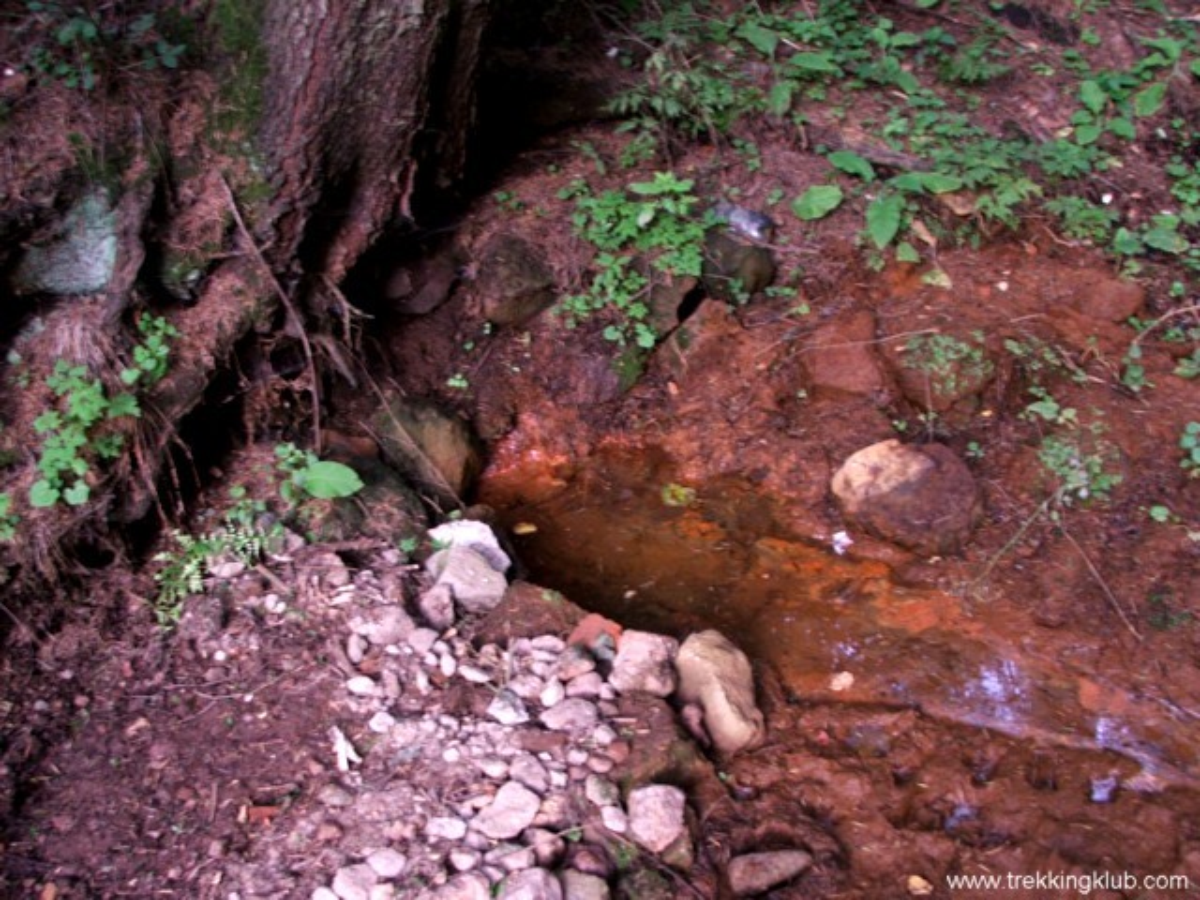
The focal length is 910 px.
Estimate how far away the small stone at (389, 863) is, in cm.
249.6
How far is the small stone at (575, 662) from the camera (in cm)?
302.9
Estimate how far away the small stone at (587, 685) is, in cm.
298.4
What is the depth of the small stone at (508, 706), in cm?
291.8
